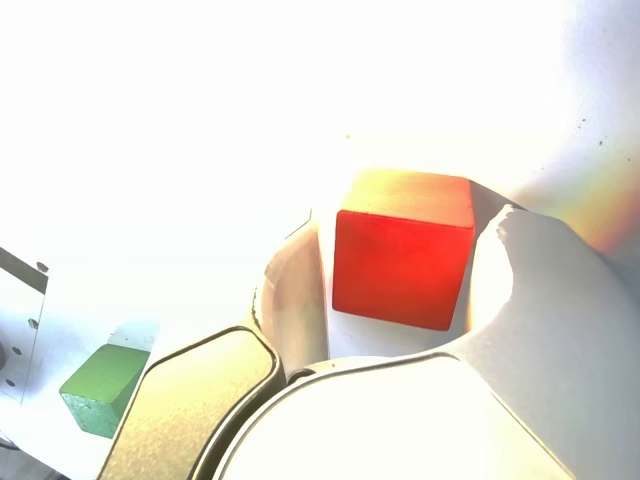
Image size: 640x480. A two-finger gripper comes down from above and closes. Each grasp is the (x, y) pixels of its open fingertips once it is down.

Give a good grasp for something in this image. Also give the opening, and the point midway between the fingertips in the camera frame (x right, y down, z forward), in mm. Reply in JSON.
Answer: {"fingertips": [[322, 232], [508, 219]], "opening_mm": 67, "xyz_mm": [34, -5, 144]}

